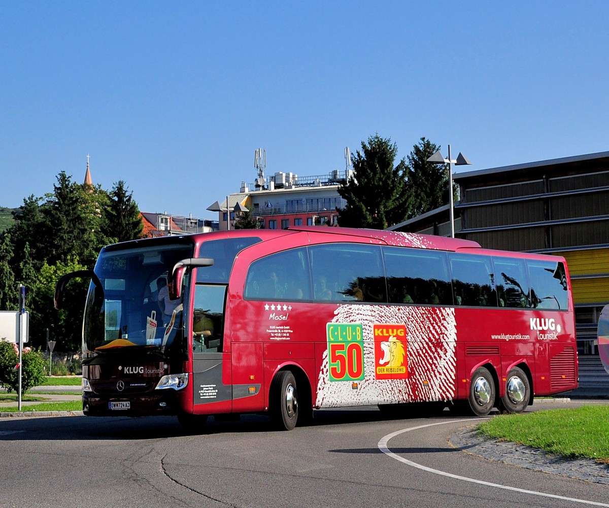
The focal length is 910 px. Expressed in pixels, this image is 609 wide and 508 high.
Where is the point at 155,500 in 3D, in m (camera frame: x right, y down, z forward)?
(-1.37, 2.27, 8.34)

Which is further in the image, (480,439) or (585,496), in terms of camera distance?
(480,439)

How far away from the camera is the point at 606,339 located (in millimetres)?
11695

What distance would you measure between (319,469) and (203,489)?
1999mm

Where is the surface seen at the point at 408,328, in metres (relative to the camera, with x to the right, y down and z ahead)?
(2.20, 1.57, 19.14)

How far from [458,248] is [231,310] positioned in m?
7.41

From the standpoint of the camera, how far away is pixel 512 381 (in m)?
21.5

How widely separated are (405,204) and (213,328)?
58996 mm

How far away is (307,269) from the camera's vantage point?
16.9 metres

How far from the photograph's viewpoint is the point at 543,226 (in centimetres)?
3759

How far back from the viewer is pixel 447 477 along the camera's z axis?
981 cm

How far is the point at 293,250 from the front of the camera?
54.6ft

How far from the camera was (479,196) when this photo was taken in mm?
39719

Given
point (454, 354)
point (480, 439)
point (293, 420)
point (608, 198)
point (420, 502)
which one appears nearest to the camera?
point (420, 502)

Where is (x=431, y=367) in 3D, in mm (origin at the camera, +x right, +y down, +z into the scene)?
(2760, 2457, 19656)

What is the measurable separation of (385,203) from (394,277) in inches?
2138

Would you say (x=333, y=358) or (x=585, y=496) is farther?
(x=333, y=358)

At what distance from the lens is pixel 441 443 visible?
13648 millimetres

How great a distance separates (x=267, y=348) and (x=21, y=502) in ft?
26.3

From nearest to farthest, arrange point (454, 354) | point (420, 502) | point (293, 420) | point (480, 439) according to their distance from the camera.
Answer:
point (420, 502) → point (480, 439) → point (293, 420) → point (454, 354)

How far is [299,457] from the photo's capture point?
11.7 m

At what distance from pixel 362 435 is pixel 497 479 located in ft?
18.3

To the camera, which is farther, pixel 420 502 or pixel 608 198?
pixel 608 198
